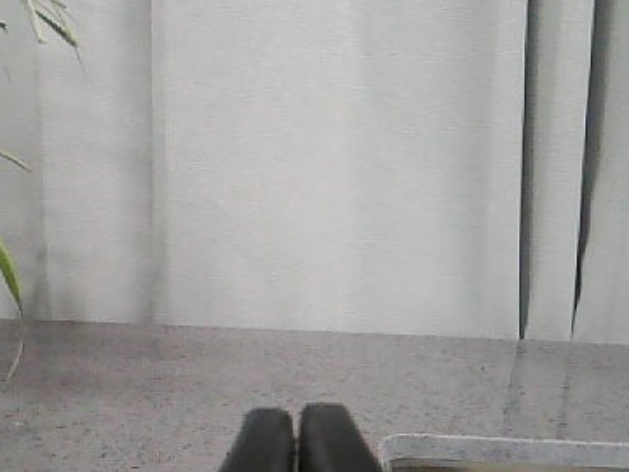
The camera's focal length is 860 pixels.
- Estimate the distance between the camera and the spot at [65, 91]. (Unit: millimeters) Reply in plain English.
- Somewhere near 631 millimetres.
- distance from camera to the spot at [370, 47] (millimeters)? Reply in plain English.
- 621 millimetres, roughly.
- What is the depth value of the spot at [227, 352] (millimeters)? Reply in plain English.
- Its depth is about 609 millimetres.
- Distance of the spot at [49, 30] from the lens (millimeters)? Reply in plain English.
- Roughly 627 millimetres.
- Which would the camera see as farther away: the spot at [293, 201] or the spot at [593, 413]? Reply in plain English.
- That would be the spot at [293, 201].
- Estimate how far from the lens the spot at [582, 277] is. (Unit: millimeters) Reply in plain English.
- About 657 millimetres.
